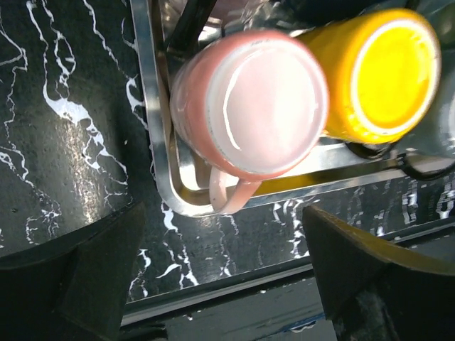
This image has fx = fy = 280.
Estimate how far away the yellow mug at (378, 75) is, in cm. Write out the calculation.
Physical size ~ 8.2 cm
Endpoints: (360, 16), (397, 138)
Size in pixels = sqrt((397 - 360)**2 + (138 - 16)**2) = 127 px
Depth = focal length * physical size / size in pixels = 280 * 8.2 / 127 = 18.1 cm
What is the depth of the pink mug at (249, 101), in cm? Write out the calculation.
Physical size ~ 7.9 cm
Endpoints: (220, 39), (283, 173)
Size in pixels = sqrt((283 - 220)**2 + (173 - 39)**2) = 148 px
Depth = focal length * physical size / size in pixels = 280 * 7.9 / 148 = 14.9 cm
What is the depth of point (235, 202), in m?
0.187
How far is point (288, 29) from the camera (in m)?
0.229
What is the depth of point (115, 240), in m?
0.105
